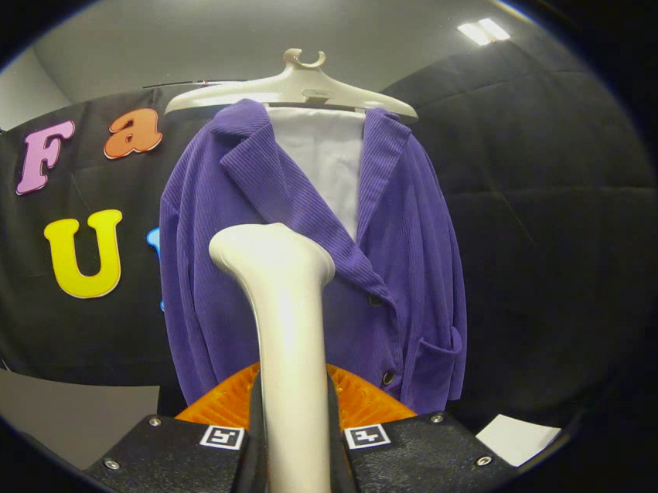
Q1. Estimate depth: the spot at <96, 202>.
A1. roughly 21.3 inches

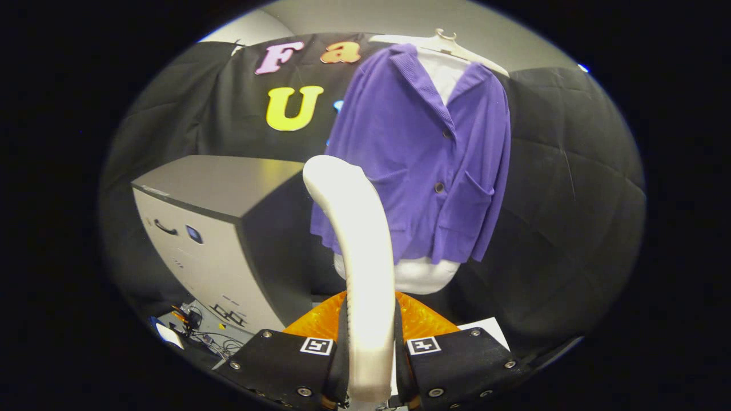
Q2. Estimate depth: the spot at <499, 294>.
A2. roughly 21.5 inches

